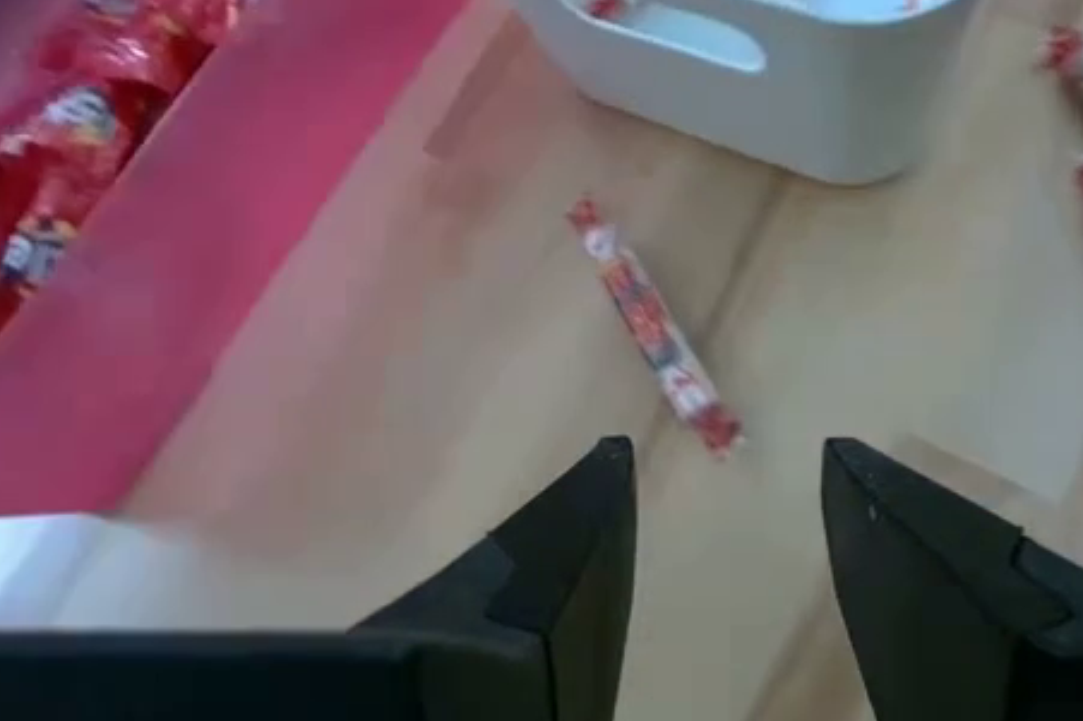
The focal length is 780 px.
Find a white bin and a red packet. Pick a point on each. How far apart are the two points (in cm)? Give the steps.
White bin: pixel (793, 82), depth ~ 17.9 cm
Red packet: pixel (687, 388), depth ~ 20.9 cm
Gap in the image plane ~ 7.6 cm
Depth gap = 20.9 - 17.9 = 3.0 cm
Straight-line distance = sqrt(gap in the image plane**2 + depth gap**2) = sqrt(7.6**2 + 3.0**2) = 8.2 cm
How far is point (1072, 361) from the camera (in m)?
0.197
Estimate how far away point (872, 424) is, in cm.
20.3
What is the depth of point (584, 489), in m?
0.087
